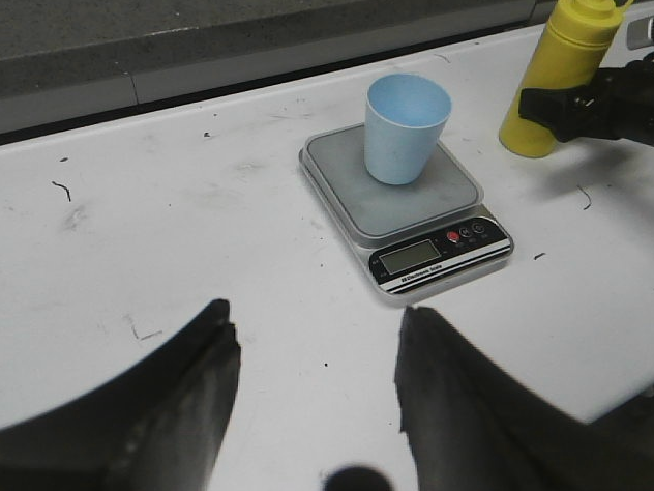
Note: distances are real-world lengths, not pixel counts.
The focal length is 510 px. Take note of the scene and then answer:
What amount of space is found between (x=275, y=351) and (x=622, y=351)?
294 millimetres

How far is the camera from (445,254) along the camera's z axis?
46.2 centimetres

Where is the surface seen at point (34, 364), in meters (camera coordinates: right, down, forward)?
(-0.222, 0.090, 0.394)

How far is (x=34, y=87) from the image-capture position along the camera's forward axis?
1.652 ft

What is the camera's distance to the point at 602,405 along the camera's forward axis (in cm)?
41.0

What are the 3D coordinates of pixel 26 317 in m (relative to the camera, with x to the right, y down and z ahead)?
(-0.242, 0.058, 0.416)

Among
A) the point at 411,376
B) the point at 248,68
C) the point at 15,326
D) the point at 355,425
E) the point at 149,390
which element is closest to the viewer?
the point at 149,390

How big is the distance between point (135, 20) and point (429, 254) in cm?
38.6

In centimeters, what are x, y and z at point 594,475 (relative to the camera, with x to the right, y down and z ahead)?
(3.2, 2.8, 6.2)

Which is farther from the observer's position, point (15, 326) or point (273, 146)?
point (273, 146)

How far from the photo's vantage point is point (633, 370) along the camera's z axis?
43.0 centimetres

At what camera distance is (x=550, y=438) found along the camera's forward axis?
0.07 metres

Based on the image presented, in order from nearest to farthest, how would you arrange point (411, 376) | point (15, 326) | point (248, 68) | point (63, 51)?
point (411, 376), point (15, 326), point (63, 51), point (248, 68)

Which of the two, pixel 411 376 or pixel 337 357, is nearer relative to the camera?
pixel 411 376

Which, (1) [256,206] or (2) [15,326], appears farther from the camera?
(1) [256,206]

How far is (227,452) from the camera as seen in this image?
0.37 metres

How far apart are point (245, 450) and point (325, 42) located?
0.47m

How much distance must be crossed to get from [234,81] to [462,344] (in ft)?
1.89

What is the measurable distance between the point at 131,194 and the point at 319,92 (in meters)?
0.26

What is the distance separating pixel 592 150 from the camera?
0.60m

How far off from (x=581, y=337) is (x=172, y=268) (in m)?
0.36

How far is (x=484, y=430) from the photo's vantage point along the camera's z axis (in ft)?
0.26

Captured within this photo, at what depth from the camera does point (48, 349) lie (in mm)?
402
